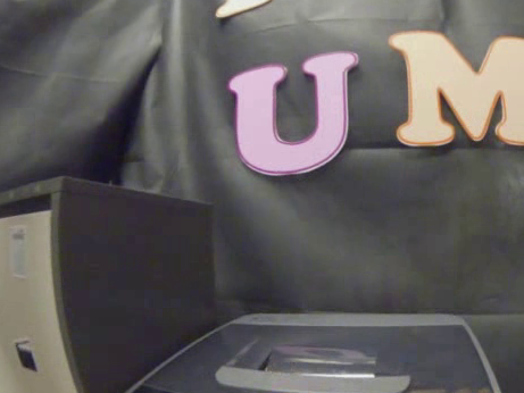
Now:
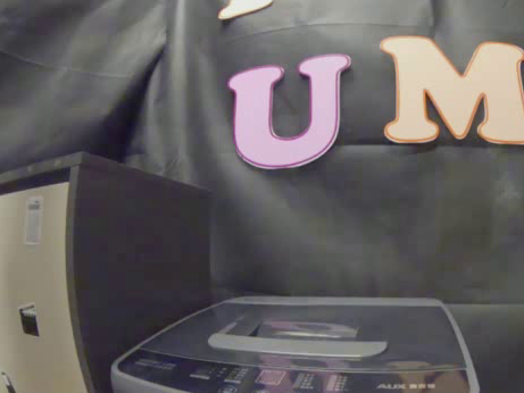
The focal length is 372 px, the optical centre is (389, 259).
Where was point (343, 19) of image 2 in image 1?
[348, 15]
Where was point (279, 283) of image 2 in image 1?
[289, 295]
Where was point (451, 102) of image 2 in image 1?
[467, 102]
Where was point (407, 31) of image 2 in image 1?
[417, 26]
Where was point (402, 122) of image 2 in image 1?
[416, 123]
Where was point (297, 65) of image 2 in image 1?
[301, 64]
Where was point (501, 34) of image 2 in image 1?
[516, 28]
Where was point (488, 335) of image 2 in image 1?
[509, 347]
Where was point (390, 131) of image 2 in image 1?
[403, 133]
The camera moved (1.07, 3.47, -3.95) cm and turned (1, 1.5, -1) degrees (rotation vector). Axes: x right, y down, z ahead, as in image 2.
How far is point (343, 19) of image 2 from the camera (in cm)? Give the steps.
Same point in image 1: (348, 15)
Lens distortion: too large to triangulate
Estimated depth ≈ 71.2 cm
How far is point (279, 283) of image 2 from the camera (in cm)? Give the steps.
Same point in image 1: (289, 295)
Lens distortion: too large to triangulate
Estimated depth ≈ 76.8 cm
